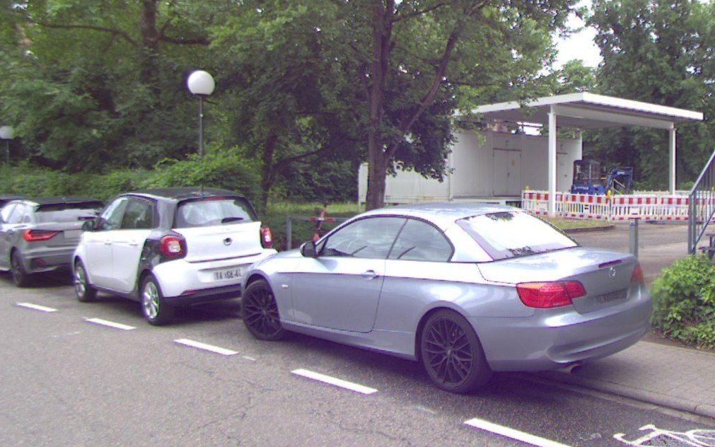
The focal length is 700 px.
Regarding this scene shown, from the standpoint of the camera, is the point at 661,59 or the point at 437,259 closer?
the point at 437,259

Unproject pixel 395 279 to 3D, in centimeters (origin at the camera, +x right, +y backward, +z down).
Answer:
(33, -577, 44)

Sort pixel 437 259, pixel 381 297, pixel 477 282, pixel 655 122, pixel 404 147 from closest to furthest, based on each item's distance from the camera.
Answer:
1. pixel 477 282
2. pixel 437 259
3. pixel 381 297
4. pixel 404 147
5. pixel 655 122

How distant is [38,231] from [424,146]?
10.4 meters

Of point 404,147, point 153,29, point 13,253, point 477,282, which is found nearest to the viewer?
point 477,282

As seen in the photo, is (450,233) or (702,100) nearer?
(450,233)

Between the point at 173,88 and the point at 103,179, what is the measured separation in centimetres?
277

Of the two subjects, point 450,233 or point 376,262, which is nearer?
point 450,233

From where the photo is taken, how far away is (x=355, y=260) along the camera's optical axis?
6.21 meters

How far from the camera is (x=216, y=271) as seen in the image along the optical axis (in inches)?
343

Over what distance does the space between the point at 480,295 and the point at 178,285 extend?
170 inches

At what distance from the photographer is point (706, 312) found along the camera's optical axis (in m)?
6.61

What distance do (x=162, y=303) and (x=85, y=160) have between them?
50.7 feet

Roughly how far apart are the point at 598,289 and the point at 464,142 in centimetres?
2699

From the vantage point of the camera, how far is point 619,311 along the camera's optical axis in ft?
17.0

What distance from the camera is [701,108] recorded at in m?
37.7

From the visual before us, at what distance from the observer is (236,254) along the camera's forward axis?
8.80m

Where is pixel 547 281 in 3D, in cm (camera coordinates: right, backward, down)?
(138, -490, 41)

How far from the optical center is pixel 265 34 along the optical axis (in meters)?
12.4

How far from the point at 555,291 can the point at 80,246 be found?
23.9 feet

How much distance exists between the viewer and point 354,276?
6.16m

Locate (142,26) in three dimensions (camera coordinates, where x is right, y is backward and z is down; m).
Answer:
(-6.36, -21.81, -5.71)

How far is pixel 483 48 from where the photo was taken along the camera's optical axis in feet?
59.4
